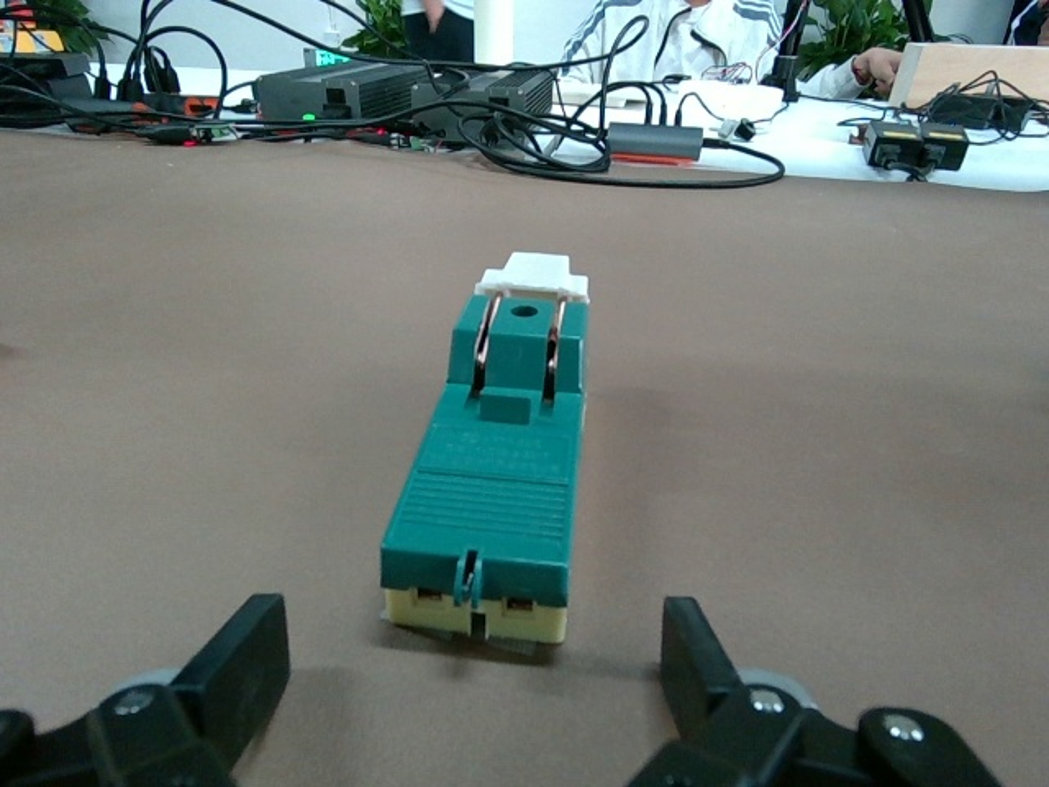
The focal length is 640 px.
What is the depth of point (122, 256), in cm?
37.0
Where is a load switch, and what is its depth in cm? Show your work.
Pixel: (487, 474)
Endpoints: (423, 438), (581, 452)
Apparent size = sqrt((581 - 423)^2 + (452 - 438)^2) = 159 px
Physical size ≈ 4.3 cm
Depth = focal length * physical size / apparent size = 640 * 4.3 / 159 = 17.3 cm
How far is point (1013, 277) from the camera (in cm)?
37.5
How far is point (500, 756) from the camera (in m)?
0.132
